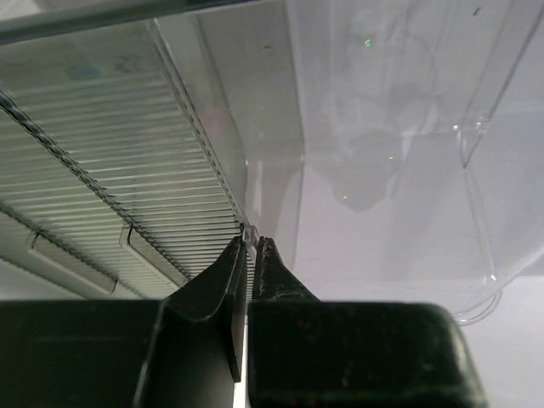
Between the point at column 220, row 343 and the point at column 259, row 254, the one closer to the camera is the point at column 220, row 343.
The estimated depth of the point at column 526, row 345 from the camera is 68.1 centimetres.
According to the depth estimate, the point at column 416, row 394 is 2.9 centimetres from the camera.
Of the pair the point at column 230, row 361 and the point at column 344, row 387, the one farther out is the point at column 230, row 361.
